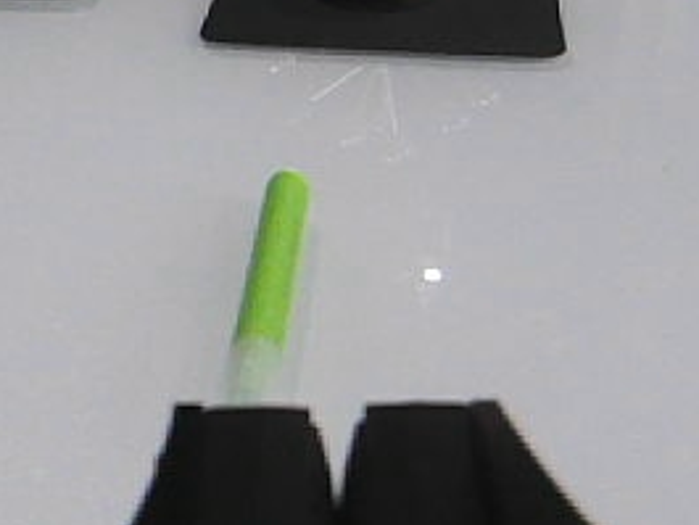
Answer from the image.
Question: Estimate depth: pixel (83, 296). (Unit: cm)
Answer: 41.7 centimeters.

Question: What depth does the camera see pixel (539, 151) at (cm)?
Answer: 50.0 centimeters.

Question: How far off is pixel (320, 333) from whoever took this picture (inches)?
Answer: 15.9 inches.

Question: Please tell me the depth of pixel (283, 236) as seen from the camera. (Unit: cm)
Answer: 42.6 centimeters.

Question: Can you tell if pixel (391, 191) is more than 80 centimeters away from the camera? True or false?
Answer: False.

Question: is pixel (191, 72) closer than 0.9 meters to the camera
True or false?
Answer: True.

